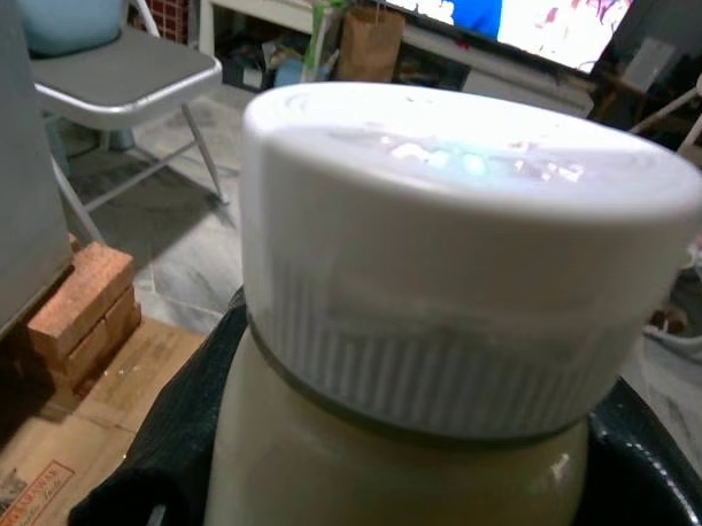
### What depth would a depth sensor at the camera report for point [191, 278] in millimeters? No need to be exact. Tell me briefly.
Point [191, 278] appears at a camera distance of 1080 mm.

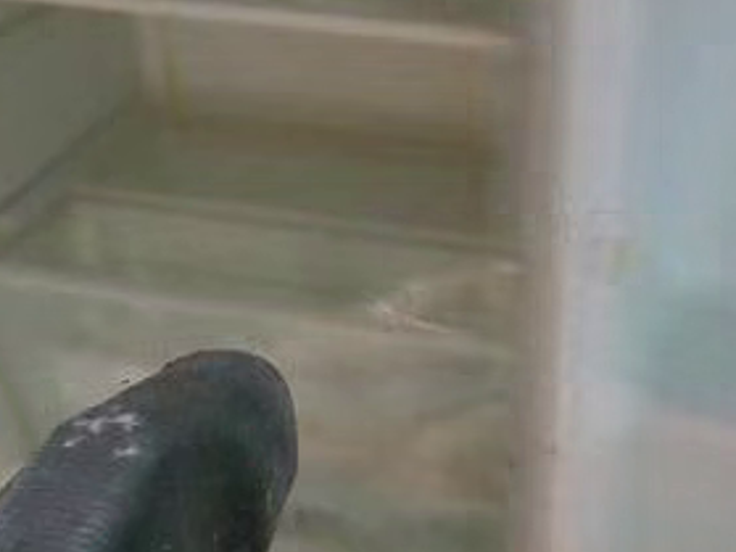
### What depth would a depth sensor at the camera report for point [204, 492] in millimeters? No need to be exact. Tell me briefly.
Point [204, 492] appears at a camera distance of 80 mm.

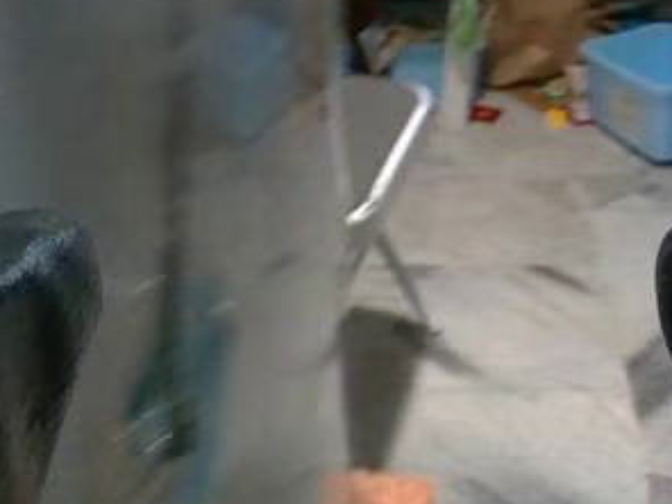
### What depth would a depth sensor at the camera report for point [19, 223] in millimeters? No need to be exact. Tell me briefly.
Point [19, 223] appears at a camera distance of 91 mm.

